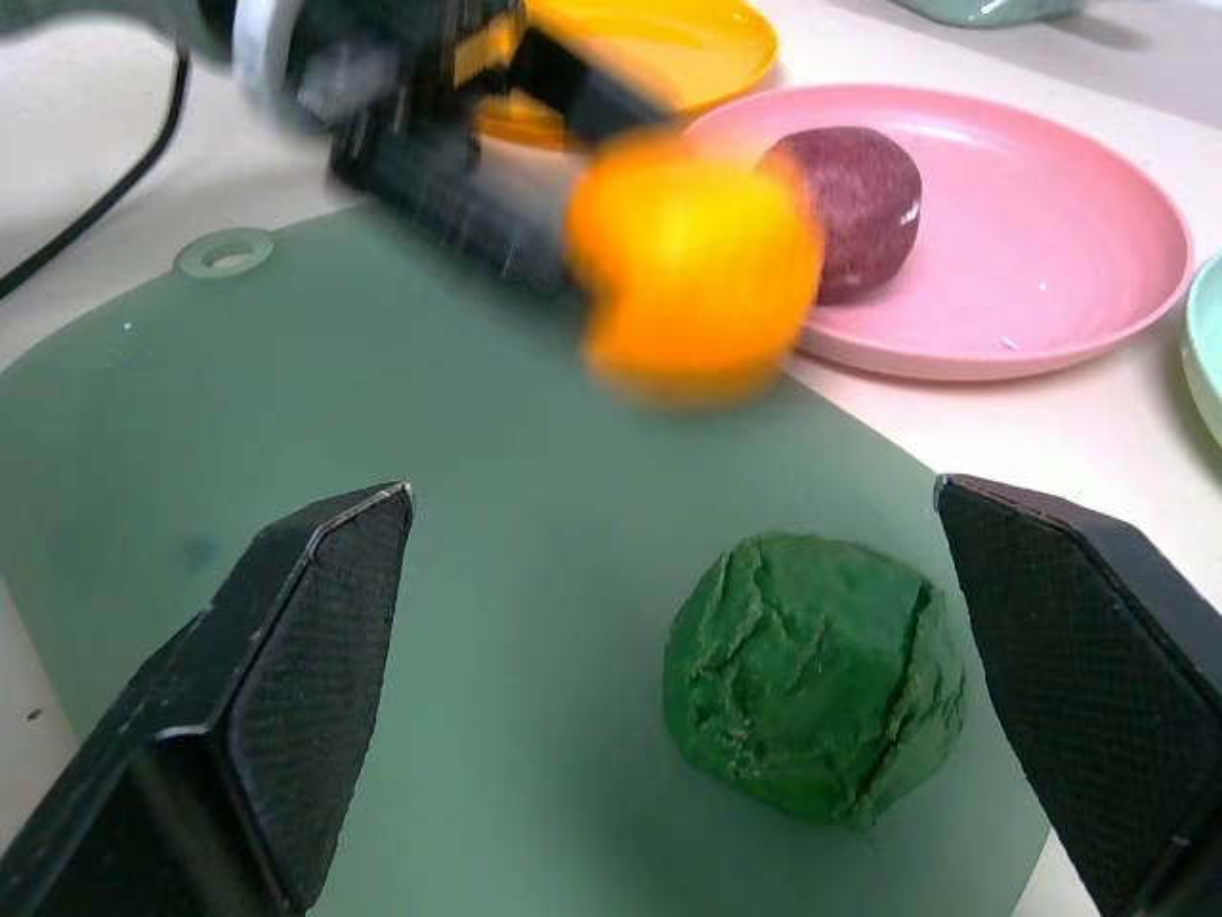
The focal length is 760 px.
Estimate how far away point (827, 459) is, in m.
0.223
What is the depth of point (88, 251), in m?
0.302
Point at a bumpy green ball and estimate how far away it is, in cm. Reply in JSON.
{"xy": [816, 679], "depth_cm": 14.2}
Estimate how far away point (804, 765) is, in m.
0.140
